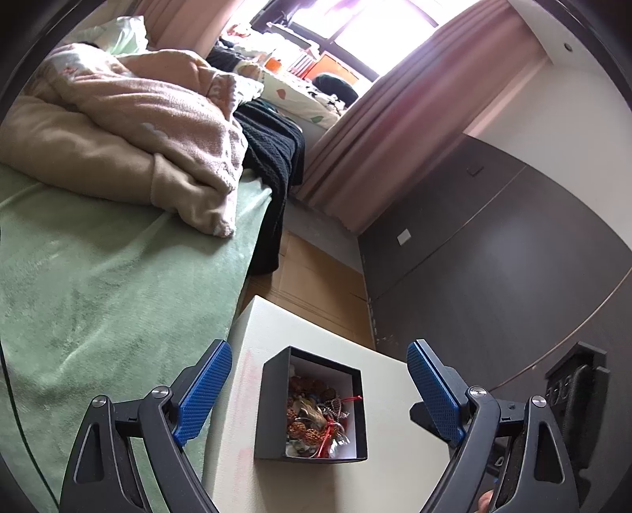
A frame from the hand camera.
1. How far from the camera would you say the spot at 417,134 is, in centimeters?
126.4 centimeters or so.
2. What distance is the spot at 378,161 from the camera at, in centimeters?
141.3 centimeters, roughly.
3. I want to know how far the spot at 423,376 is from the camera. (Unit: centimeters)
Roughly 9.1 centimeters from the viewpoint.
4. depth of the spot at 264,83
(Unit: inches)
Somewhere near 45.3 inches.
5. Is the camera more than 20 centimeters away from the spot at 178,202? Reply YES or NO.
YES
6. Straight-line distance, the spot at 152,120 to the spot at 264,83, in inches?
It's about 52.3 inches.
